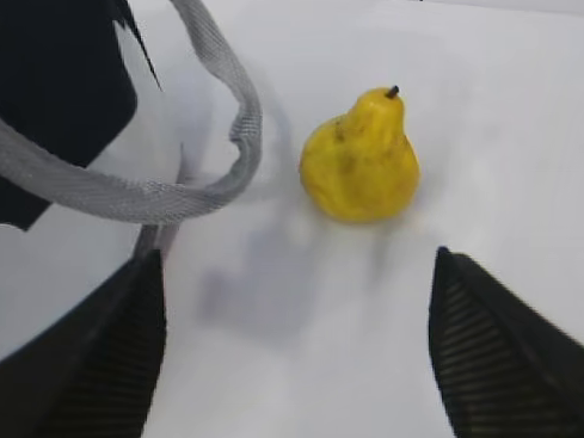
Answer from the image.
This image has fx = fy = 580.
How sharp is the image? Rather soft, with blurry gripper fingers.
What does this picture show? A yellow pear-shaped object sits on a white surface near a black item with a grey strap, with two dark gripper fingers at the bottom of the view.
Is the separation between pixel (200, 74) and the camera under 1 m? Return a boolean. True
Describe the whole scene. A yellow pear, possibly a toy one, rests on a plain white surface. To the left is part of a black object, with a grey woven strap looping out in front of it. Two dark, blurry gripper fingers reach in from the bottom left and bottom right.
